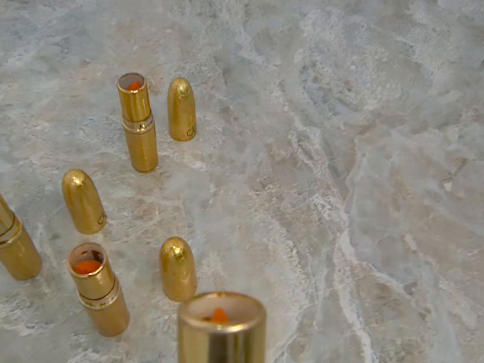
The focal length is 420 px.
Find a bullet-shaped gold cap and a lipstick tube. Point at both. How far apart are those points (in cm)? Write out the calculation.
Bullet-shaped gold cap: at (80, 196), depth ≈ 26.0 cm
Lipstick tube: at (131, 86), depth ≈ 26.6 cm
Difference in the image plane ≈ 7.2 cm
Depth difference = 26.6 − 26.0 = 0.6 cm
Total distance = √(difference in the image plane² + depth difference²) = √(7.2² + 0.6²) = 7.2 cm
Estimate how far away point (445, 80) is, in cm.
36.7
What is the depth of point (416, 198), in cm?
30.6
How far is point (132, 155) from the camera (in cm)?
30.2
